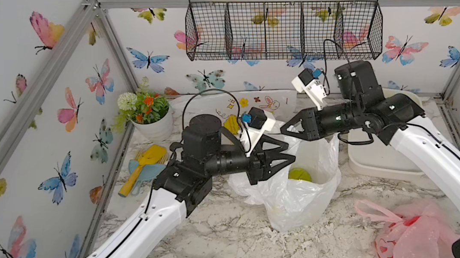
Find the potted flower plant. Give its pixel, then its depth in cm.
(146, 110), 97.6 cm
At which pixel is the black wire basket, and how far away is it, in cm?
(229, 25), 99.7 cm
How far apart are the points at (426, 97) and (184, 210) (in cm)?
103.3
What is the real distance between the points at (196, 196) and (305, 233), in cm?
44.1
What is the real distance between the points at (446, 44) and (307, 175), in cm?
65.9
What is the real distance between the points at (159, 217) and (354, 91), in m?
0.396
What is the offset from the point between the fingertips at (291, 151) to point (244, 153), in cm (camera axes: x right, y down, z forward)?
-9.4, -0.1, -5.8
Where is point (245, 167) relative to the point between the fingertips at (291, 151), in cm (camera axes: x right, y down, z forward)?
-9.2, 2.8, -5.5
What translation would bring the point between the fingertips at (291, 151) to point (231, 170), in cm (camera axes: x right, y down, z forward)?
-12.0, 3.3, -6.0
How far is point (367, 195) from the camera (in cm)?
97.5
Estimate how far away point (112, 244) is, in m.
0.457
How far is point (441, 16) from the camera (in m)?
1.021
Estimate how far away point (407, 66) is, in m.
1.169
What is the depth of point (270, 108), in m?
1.139
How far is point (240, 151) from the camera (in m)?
0.634
